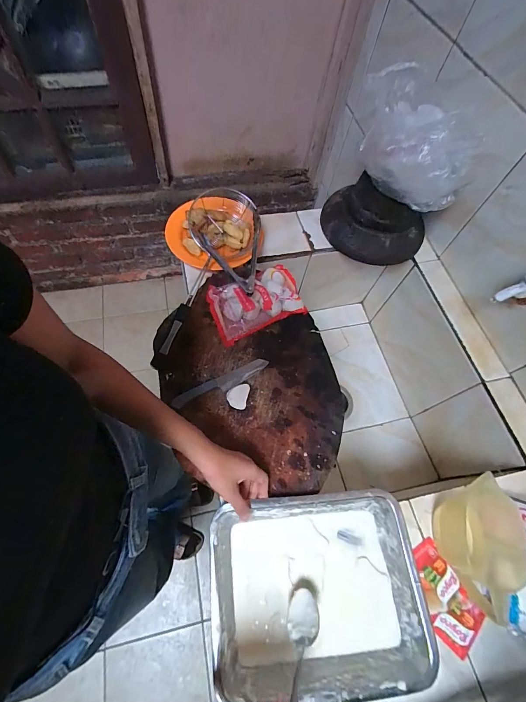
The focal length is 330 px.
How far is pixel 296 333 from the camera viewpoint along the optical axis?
635mm

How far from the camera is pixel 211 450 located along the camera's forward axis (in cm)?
44.0

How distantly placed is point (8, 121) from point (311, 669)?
140.1 centimetres

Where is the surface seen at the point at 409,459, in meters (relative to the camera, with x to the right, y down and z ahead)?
(0.361, 0.265, 0.851)

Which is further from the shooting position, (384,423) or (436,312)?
(384,423)

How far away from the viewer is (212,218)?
0.71 metres

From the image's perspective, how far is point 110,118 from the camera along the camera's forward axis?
3.097 ft

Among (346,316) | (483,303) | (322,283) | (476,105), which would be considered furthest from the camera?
(346,316)

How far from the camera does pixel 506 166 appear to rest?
1.933 ft

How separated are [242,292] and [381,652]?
559 millimetres

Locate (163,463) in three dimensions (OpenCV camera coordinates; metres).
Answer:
(-0.212, 0.234, 0.702)

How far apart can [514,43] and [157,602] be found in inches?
63.40

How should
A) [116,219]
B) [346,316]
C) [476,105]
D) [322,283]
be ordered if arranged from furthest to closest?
[116,219] → [346,316] → [322,283] → [476,105]

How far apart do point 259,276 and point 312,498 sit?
1.349 feet

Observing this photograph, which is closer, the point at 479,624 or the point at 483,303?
the point at 479,624

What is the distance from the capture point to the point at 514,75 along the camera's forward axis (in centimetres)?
56.3

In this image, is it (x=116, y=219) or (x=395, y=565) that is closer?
(x=395, y=565)

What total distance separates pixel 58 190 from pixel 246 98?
0.71 metres

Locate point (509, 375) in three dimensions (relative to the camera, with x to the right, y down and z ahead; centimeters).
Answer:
(48.2, 4.4, 67.3)

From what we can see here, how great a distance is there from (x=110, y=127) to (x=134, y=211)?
27.0 centimetres

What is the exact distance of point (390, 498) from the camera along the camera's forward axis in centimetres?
51.6

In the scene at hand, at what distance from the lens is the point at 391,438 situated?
2.896 ft

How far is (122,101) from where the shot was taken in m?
0.92
